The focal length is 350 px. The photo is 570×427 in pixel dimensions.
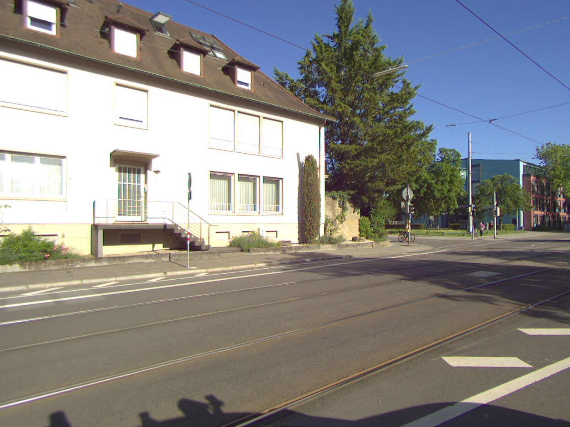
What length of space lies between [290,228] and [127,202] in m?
8.89

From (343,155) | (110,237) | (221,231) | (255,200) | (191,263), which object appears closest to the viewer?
(191,263)

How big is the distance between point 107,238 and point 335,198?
570 inches

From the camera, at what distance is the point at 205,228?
659 inches

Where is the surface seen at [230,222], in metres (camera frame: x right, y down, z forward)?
(-2.74, 0.45, 17.63)

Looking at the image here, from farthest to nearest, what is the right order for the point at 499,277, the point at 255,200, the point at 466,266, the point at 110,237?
the point at 255,200
the point at 110,237
the point at 466,266
the point at 499,277

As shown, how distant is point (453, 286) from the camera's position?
7.84 m

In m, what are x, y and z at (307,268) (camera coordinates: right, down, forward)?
(0.74, 1.70, 11.30)

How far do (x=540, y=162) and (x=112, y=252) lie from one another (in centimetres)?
8156

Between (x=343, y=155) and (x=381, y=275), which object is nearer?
(x=381, y=275)

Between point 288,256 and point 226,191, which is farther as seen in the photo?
point 226,191

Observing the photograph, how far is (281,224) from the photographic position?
19.8 metres

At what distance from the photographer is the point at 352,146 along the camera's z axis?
23790 millimetres

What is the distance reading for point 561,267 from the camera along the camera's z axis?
10.9m

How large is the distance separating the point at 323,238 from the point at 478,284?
40.7 ft

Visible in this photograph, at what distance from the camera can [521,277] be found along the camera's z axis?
9.04 meters

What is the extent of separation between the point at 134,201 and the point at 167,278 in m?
6.41

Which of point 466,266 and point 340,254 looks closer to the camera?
point 466,266

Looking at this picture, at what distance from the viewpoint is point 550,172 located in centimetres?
6571

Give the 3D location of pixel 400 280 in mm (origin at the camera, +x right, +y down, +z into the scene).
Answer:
(2819, 1574, 8551)

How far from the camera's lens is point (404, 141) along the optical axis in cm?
2313

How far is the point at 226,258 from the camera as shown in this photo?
13937mm

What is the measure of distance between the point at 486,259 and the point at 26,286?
14.6 meters
